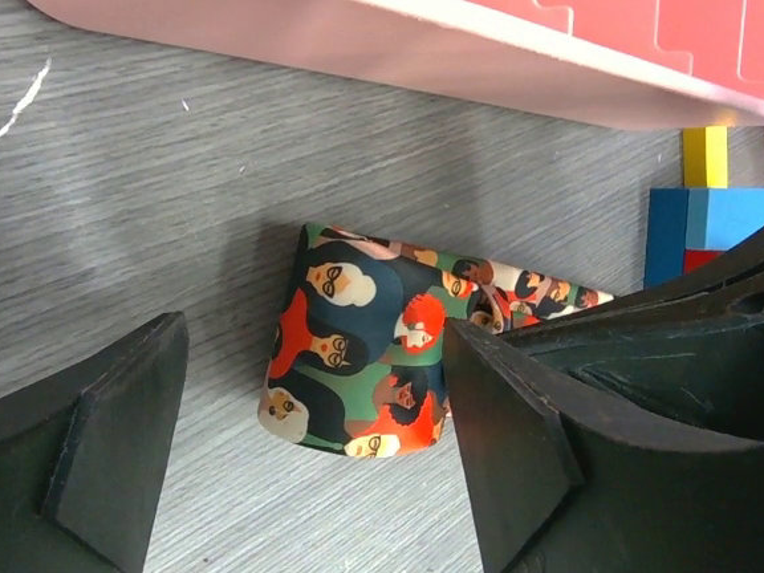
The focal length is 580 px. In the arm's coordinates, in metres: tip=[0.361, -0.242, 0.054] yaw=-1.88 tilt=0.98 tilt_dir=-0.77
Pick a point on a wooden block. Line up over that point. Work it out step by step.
Wooden block: at (703, 141)
Going straight down, the gripper lands at: (283, 319)
Gap right in the picture ≈ 0.273 m
Gap up in the picture ≈ 0.077 m
Picture right, in the arm's axes = (cos(yaw), sin(yaw)) = (cos(-1.88), sin(-1.88)) = (-0.304, -0.953)
Picture up, in the arm's axes = (-sin(yaw), cos(yaw)) = (0.953, -0.304)
Move = gap right × picture right + gap up × picture up = 0.273 × (-0.304, -0.953) + 0.077 × (0.953, -0.304) = (-0.010, -0.284) m
Goal = tip + move = (0.361, -0.242) + (-0.010, -0.284) = (0.351, -0.526) m
Distance to move = √((-0.010)² + (-0.284)²) = 0.284 m
Lined up before moving (within 0.02 m)? 0.284 ≥ 0.02, so no
